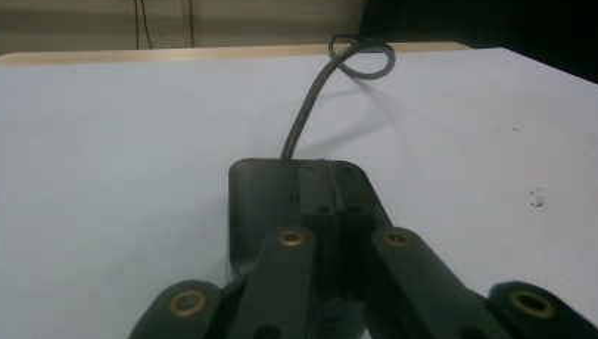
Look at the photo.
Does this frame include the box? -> yes
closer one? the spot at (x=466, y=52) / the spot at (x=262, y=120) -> the spot at (x=262, y=120)
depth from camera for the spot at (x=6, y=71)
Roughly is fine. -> 29 centimeters
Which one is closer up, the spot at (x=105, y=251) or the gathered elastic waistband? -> can't see any gathered elastic waistband
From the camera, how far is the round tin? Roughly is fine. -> not in the image
